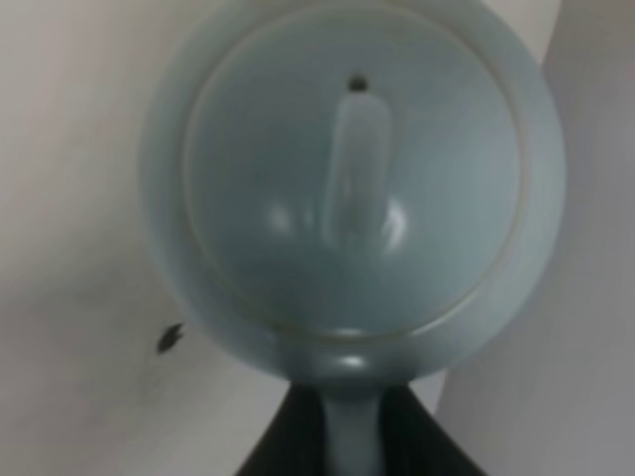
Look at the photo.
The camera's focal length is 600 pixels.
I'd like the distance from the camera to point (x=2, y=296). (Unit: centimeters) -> 17.9 centimeters.
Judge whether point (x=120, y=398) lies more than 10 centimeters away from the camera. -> Yes.
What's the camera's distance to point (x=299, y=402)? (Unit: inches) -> 4.2 inches.
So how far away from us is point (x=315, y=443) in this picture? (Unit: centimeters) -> 9.3 centimeters.
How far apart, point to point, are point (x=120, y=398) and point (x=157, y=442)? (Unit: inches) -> 1.4 inches.
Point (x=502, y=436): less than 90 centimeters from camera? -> Yes.
